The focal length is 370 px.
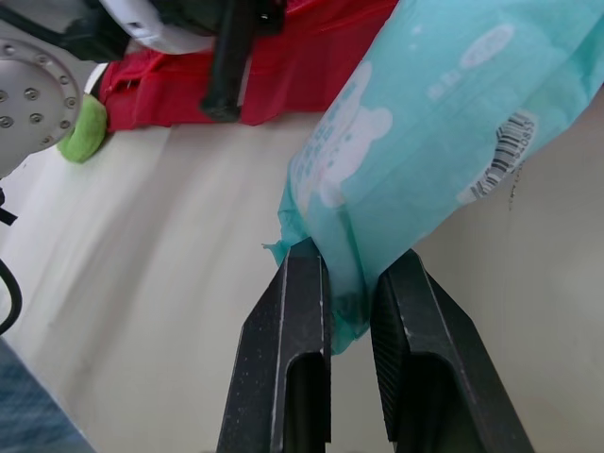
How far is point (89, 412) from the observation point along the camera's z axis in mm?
211

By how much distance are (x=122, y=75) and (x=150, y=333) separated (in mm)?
241

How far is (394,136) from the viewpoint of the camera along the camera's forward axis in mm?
65

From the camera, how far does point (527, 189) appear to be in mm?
113

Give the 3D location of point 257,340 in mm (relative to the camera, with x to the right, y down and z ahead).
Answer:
(-8, 20, 62)

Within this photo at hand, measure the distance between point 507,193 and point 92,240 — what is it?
0.948 ft

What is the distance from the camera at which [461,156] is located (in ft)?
0.20

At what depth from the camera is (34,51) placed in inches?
6.97

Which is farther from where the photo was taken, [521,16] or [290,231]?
[290,231]

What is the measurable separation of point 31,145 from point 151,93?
0.327 feet

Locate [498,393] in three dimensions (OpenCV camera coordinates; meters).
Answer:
(0.031, 0.027, 0.058)

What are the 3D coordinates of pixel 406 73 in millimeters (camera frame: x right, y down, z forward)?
(19, -28, 67)

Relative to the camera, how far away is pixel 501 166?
65 millimetres

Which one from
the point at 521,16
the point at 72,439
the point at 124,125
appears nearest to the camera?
the point at 521,16

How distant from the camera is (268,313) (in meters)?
0.06

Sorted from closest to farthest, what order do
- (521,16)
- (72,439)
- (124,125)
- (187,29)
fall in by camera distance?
(521,16)
(187,29)
(72,439)
(124,125)

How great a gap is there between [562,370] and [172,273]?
7.22 inches

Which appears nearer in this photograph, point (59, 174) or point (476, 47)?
point (476, 47)

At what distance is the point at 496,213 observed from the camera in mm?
115

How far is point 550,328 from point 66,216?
373 millimetres

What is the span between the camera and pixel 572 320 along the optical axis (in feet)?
0.31

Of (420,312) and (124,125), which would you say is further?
(124,125)
